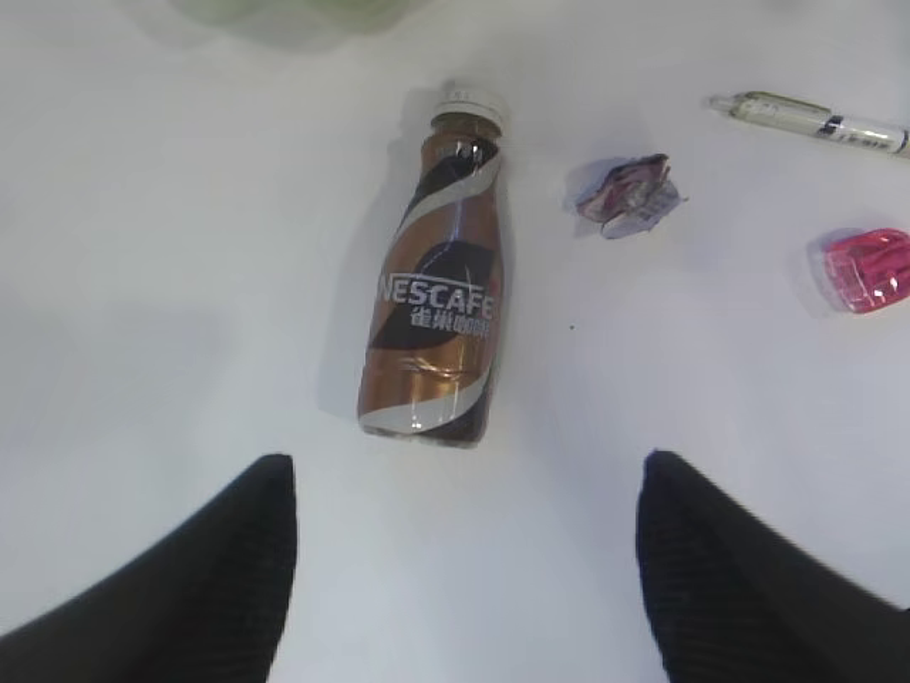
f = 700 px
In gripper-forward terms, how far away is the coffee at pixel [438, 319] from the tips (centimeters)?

About 17.0 centimeters, forward only.

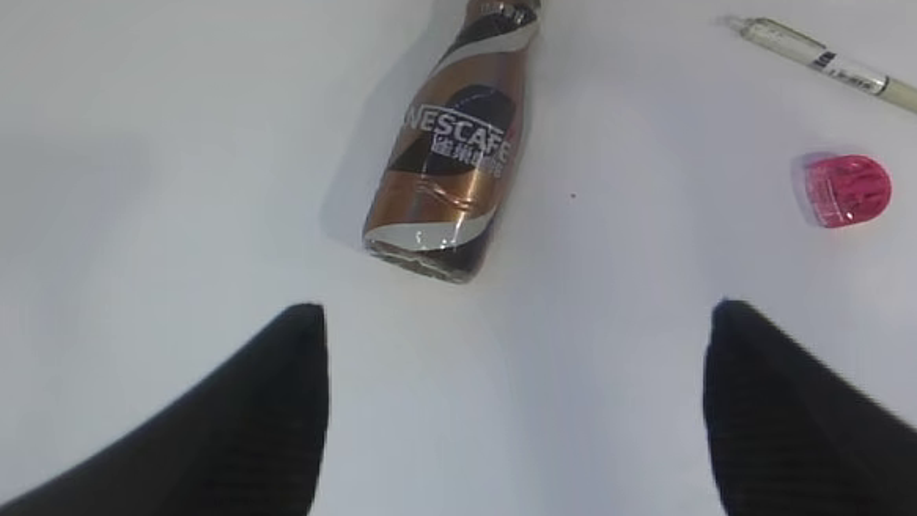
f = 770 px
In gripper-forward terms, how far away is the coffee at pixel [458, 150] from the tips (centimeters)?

About 22.3 centimeters, forward only.

